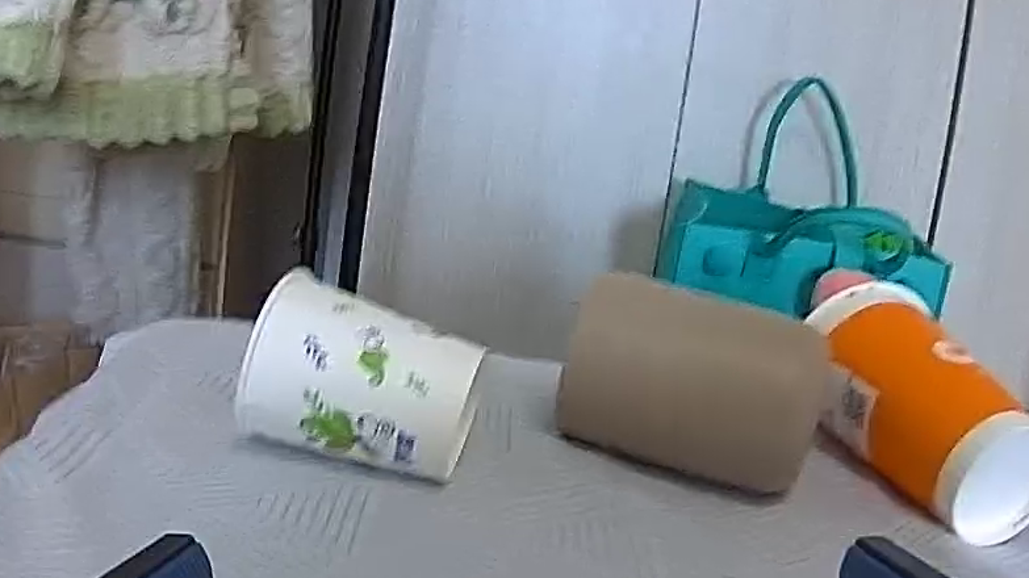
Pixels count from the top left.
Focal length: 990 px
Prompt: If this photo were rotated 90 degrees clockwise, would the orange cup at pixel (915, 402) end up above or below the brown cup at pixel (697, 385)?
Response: below

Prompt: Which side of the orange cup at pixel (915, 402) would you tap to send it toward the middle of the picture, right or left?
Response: right

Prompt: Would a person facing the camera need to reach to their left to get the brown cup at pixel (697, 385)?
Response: yes

